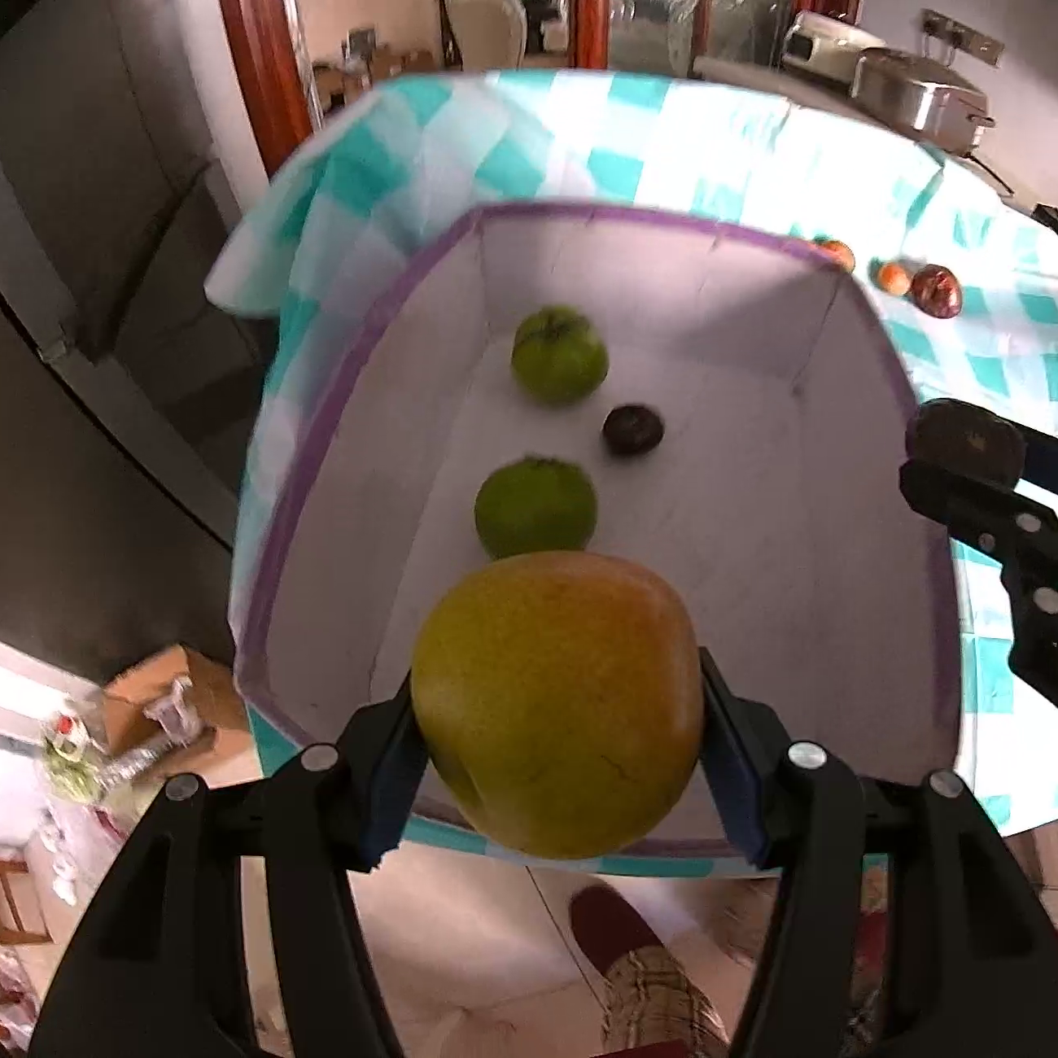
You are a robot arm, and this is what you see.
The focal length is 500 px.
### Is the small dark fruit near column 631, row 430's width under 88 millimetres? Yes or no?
yes

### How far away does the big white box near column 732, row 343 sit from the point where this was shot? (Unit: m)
approximately 0.330 metres

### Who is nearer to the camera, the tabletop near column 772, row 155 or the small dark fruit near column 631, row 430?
the small dark fruit

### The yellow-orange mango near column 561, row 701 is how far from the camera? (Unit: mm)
approximately 67 millimetres

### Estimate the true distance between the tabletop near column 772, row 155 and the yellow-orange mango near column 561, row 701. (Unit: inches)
approximately 22.1 inches

